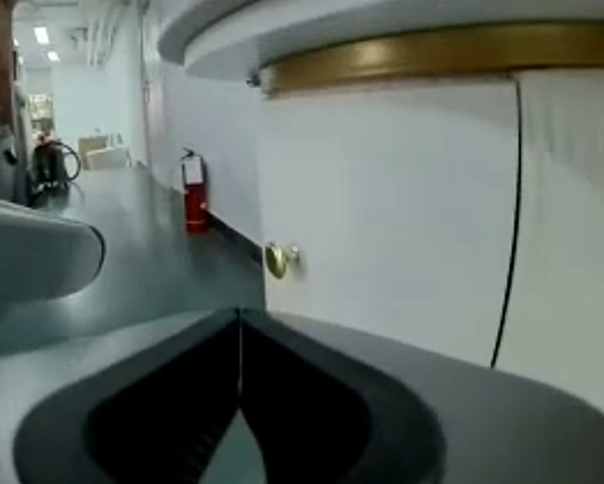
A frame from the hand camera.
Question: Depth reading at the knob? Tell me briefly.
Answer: I'd estimate 0.246 m.

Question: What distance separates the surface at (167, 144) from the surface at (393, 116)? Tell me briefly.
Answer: Best guess: 2.871 m.

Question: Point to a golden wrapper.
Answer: I can't find the golden wrapper in this picture.

